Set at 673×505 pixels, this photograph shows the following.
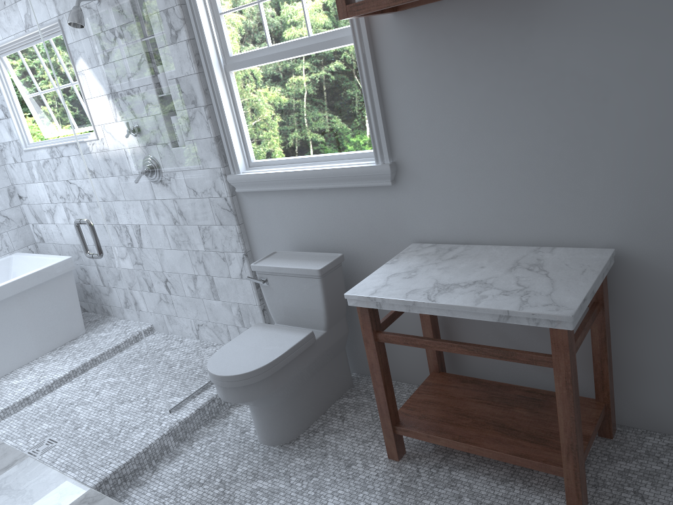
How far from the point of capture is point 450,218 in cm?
243

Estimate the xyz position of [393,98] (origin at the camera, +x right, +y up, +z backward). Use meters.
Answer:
(0.23, 0.63, -2.38)

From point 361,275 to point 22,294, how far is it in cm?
357

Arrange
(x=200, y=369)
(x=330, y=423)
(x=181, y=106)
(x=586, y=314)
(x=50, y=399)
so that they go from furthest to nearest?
1. (x=181, y=106)
2. (x=200, y=369)
3. (x=50, y=399)
4. (x=330, y=423)
5. (x=586, y=314)

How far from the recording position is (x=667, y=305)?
205 cm

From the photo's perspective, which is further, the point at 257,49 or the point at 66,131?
the point at 66,131

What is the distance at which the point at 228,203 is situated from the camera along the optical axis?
315 cm

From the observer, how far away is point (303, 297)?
275 centimetres

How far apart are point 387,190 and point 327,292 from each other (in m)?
0.54

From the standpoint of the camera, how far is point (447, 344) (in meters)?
2.03

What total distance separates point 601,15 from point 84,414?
4.19m

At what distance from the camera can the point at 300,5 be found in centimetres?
1417

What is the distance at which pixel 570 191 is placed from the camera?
2.10m

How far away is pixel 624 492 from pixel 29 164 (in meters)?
5.89

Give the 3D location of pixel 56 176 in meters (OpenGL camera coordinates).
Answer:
(-2.76, 0.75, -5.76)

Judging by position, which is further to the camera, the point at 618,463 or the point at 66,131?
the point at 66,131

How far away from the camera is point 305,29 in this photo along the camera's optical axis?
1423 cm

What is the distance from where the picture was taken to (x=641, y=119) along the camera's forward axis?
1.88m

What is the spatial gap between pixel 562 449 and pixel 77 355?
14.1 ft

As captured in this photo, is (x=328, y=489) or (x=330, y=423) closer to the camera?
(x=328, y=489)

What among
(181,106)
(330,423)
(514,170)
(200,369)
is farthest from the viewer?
(181,106)

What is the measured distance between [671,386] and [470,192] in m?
1.03

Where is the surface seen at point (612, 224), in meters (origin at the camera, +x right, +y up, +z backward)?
(0.98, 0.10, -2.06)
